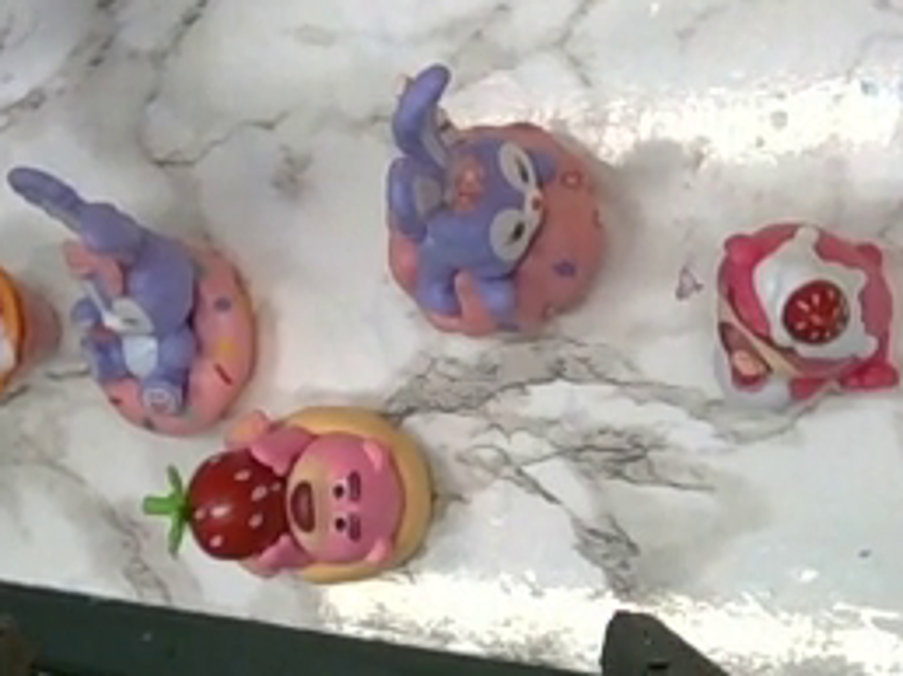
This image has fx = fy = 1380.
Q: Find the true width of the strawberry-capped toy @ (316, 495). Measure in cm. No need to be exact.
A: ~4 cm
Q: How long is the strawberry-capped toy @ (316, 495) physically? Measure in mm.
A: ~76 mm
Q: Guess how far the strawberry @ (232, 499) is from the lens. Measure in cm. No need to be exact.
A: ~38 cm
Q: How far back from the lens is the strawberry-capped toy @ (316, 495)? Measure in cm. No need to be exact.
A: ~38 cm
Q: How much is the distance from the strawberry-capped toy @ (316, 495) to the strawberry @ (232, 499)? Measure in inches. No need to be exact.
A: ~1 in
